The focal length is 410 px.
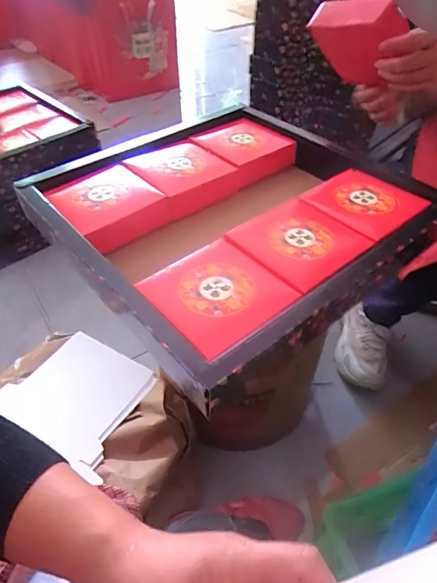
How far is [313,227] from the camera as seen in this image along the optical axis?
506mm

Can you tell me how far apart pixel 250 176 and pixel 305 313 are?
1.136ft

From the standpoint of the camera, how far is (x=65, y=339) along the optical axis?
2.556ft

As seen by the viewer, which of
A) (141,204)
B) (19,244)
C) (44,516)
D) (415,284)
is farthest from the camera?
(19,244)

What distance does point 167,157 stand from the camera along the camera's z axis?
651 mm

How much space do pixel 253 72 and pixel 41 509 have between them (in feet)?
4.510

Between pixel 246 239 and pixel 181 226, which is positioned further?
pixel 181 226

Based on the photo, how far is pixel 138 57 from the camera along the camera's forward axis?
2162 millimetres

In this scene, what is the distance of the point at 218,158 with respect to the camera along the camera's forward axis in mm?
640

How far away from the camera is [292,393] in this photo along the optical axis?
0.649m

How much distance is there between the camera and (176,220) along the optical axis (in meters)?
0.596

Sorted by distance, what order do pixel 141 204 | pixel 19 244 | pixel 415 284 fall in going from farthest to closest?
1. pixel 19 244
2. pixel 415 284
3. pixel 141 204

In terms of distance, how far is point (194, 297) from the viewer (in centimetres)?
41.6

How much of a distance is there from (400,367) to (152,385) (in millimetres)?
577

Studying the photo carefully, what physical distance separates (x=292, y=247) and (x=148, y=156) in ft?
1.020

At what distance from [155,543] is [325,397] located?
0.692 m

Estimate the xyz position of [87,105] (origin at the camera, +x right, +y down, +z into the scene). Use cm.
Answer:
(-65.3, -92.7, 202.9)

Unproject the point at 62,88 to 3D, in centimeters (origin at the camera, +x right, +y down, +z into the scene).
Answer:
(-83.6, -108.4, 218.1)

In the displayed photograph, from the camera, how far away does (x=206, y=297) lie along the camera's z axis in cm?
42.1

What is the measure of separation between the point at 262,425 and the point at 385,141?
0.961 meters

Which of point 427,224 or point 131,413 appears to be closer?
point 427,224

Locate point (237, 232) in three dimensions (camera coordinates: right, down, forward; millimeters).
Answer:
(24, -76, 523)
